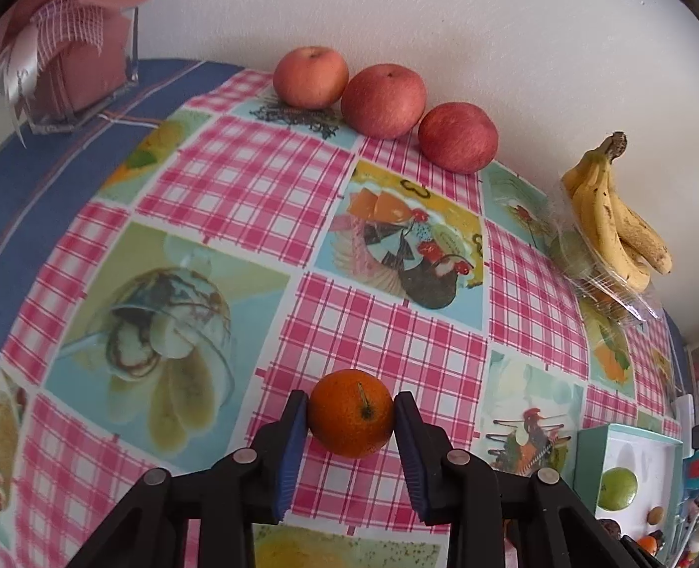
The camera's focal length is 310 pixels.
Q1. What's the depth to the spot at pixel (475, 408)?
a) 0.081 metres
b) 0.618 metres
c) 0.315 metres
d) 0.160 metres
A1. d

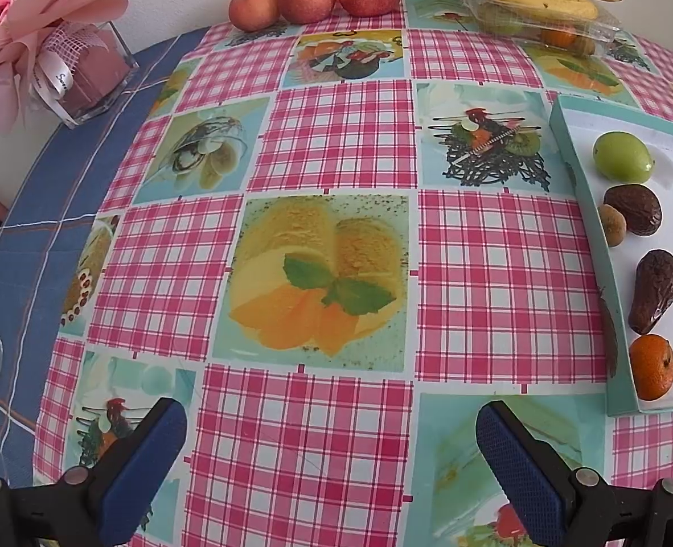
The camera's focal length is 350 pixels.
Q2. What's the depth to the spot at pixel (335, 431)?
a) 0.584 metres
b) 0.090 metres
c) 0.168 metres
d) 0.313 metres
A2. c

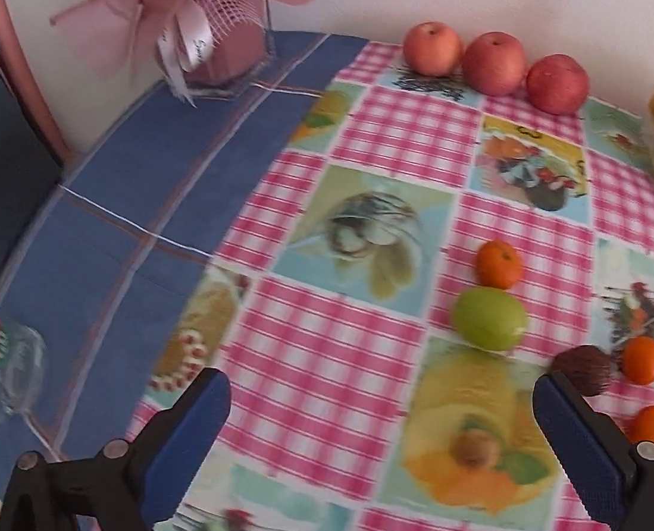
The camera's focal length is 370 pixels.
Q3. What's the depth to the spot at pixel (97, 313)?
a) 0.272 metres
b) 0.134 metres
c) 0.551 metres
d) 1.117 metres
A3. a

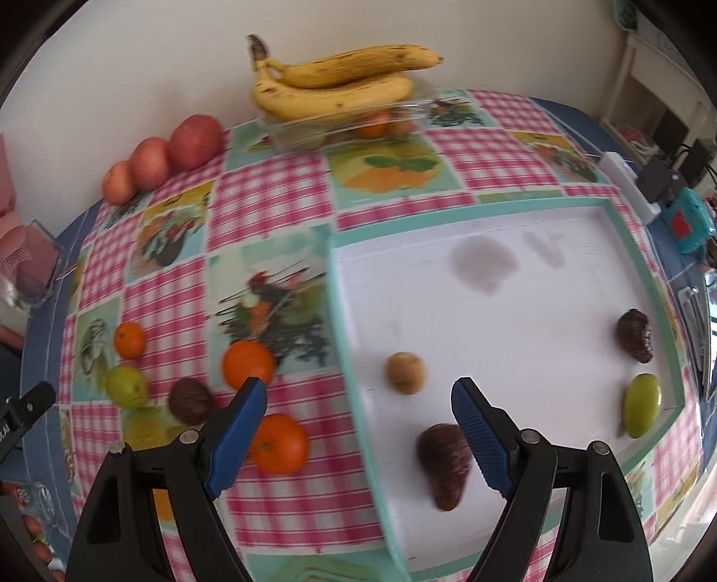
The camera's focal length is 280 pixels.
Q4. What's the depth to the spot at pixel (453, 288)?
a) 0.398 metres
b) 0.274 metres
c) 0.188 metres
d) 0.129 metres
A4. c

